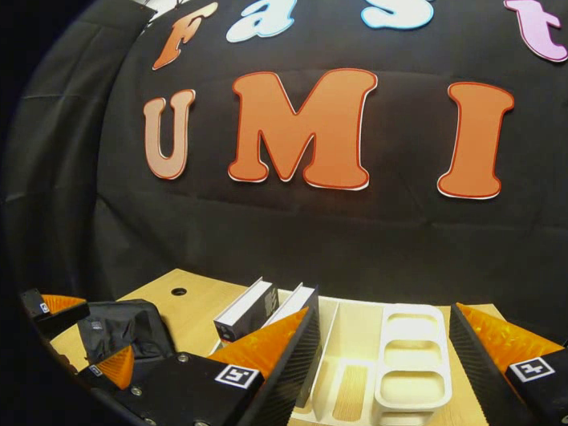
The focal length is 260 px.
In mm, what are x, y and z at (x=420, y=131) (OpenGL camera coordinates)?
(264, 189, -438)

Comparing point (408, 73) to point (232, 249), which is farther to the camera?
point (232, 249)

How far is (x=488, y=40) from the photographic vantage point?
302 millimetres

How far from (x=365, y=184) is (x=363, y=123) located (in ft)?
0.485

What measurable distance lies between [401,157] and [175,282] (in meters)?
0.838

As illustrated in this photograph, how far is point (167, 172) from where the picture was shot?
0.747 meters

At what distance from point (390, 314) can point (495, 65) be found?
0.609 metres

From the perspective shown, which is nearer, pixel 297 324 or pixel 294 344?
pixel 294 344

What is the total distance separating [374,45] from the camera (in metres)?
0.422

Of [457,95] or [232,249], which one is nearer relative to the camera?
[457,95]

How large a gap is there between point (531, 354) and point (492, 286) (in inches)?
24.48

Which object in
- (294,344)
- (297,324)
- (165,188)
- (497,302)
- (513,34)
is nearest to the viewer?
(294,344)

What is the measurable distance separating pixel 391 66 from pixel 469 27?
0.236m

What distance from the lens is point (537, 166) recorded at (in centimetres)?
34.3

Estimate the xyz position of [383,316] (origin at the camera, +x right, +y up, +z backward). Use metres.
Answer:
(0.141, -0.184, -0.345)

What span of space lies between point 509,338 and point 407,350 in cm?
27.3

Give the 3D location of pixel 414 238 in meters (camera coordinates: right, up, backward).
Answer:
(0.289, -0.069, -0.521)

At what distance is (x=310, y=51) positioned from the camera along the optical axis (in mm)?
485

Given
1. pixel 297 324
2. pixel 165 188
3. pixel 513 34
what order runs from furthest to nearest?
pixel 165 188, pixel 513 34, pixel 297 324

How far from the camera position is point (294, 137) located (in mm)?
552

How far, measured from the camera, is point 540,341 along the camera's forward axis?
0.055 meters

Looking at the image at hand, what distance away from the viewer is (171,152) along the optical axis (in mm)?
718

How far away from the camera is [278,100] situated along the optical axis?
1.777ft
